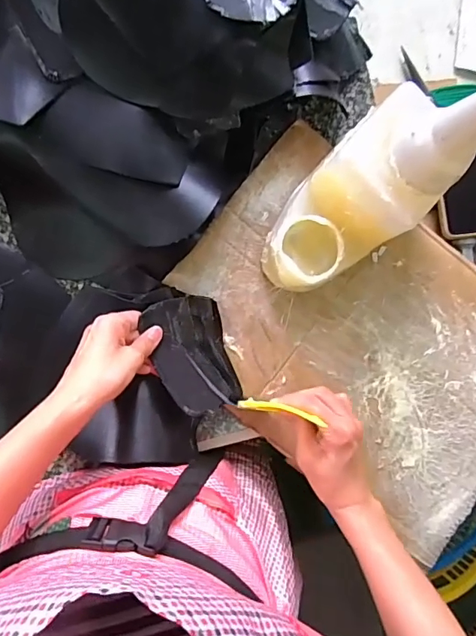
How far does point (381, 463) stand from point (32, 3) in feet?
1.900

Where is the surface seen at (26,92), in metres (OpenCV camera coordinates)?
(-0.199, -0.212, 0.440)

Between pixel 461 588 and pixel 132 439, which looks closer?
pixel 132 439

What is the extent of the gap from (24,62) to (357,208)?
0.346 meters

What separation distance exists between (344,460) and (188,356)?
7.45 inches

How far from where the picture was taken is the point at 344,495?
0.448 meters

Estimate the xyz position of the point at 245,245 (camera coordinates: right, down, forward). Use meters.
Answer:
(0.008, -0.082, 0.532)

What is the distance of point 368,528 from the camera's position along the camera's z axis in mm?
441

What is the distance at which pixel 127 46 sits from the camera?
0.420m

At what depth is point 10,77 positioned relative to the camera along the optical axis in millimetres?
446

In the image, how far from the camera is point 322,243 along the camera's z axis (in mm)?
514

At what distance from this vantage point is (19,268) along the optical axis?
488 millimetres

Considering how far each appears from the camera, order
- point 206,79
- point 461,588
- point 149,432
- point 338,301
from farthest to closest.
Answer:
point 461,588 → point 338,301 → point 149,432 → point 206,79

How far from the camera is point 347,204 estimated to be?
472 millimetres

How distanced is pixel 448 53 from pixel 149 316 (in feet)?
1.717

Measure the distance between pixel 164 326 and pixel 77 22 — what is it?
28.9 centimetres

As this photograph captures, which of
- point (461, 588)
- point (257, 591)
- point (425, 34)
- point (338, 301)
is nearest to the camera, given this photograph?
point (257, 591)

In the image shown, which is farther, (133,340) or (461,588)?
(461,588)

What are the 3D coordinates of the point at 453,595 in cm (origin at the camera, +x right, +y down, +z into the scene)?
(52.5, 67.8, 114.2)

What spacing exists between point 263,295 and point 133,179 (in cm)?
18.7

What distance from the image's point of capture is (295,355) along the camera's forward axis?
1.756 ft

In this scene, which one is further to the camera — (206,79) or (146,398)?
(146,398)

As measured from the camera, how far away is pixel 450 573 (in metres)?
1.164
